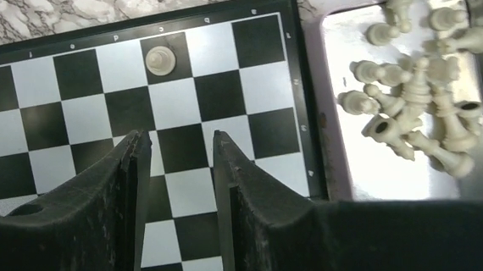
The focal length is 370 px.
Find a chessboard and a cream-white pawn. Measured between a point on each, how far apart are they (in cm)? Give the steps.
Chessboard: pixel (33, 102), depth ≈ 26.1 cm
Cream-white pawn: pixel (457, 162), depth ≈ 24.4 cm
Difference in the image plane ≈ 29.3 cm
Depth difference = 26.1 - 24.4 = 1.7 cm
Straight-line distance = √(difference in the image plane² + depth difference²) = √(29.3² + 1.7²) = 29.3 cm
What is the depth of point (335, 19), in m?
0.257
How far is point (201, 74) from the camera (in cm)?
25.1
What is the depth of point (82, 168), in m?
0.261
